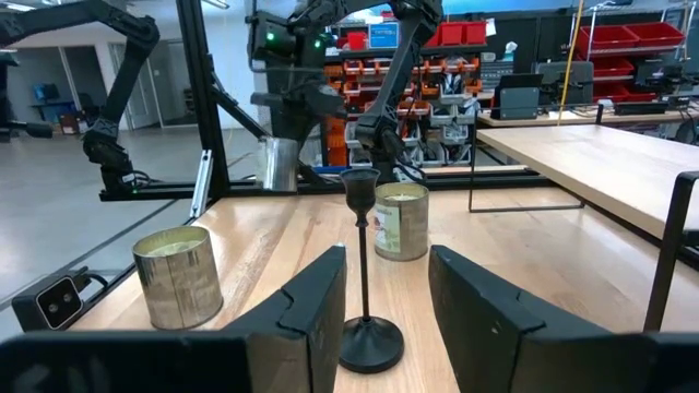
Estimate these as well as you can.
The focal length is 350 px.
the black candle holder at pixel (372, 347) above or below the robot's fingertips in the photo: below
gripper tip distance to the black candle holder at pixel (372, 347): 23.6 centimeters
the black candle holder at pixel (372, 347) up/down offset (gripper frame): 18.0 centimeters down
